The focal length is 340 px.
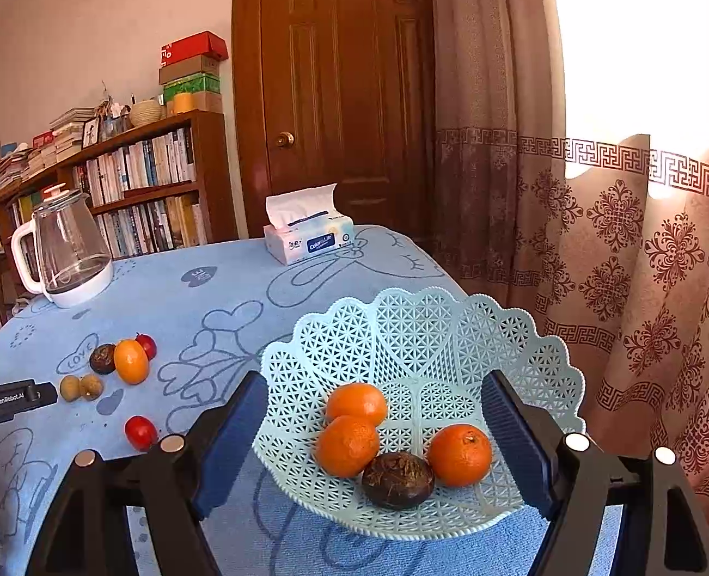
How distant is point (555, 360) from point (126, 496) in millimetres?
244

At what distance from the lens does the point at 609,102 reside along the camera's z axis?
0.424m

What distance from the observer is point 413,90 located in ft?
3.700

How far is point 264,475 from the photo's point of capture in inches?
7.63

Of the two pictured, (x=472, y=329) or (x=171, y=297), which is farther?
(x=171, y=297)

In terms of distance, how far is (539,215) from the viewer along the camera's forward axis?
32.62 inches

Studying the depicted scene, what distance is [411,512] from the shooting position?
153mm

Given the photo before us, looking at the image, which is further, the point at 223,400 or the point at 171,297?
the point at 171,297

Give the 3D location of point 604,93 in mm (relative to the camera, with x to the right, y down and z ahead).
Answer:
(472, -374, 423)

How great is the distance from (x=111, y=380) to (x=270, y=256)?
0.333 metres

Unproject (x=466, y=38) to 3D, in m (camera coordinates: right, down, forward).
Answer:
(0.308, -0.708, 0.715)

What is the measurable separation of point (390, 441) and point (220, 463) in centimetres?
16.5

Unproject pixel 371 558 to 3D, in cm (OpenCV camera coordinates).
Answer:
(0.7, 14.6, 13.7)

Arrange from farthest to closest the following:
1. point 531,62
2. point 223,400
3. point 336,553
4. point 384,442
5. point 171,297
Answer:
1. point 531,62
2. point 171,297
3. point 223,400
4. point 384,442
5. point 336,553

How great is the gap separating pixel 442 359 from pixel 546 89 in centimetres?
84.2

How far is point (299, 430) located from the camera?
0.208m

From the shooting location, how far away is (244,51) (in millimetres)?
1055

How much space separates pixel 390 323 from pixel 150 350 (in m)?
0.255

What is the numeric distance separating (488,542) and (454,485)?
1.66 inches

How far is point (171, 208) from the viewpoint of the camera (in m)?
1.140

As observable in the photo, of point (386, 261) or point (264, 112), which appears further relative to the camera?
point (264, 112)

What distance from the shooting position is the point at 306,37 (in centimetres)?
103.9

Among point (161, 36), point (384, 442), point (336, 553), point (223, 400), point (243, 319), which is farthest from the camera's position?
point (161, 36)
